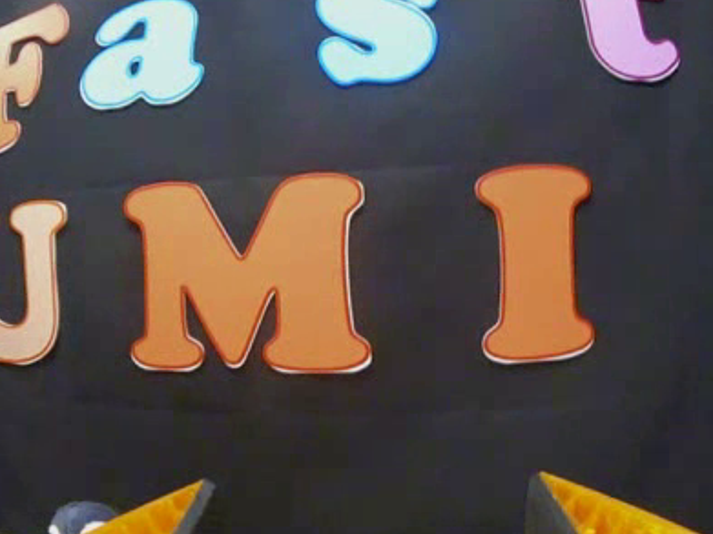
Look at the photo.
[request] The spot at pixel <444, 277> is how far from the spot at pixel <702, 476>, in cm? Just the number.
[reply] 53.5
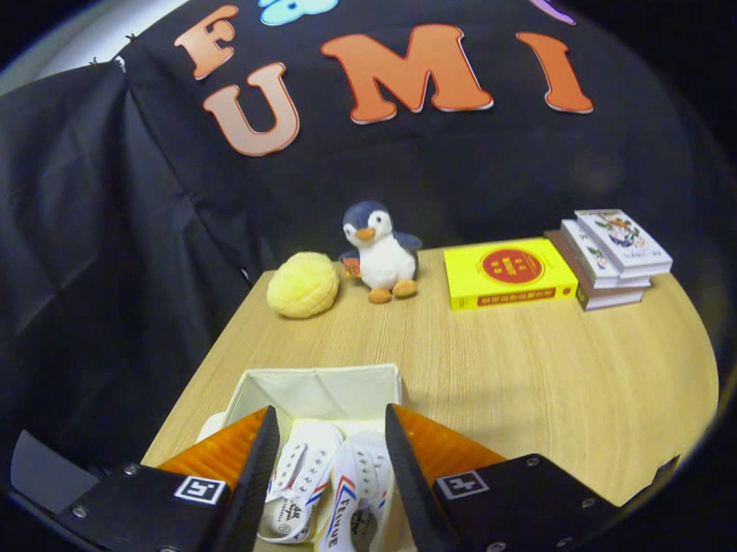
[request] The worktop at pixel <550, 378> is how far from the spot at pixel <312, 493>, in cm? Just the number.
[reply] 38.3
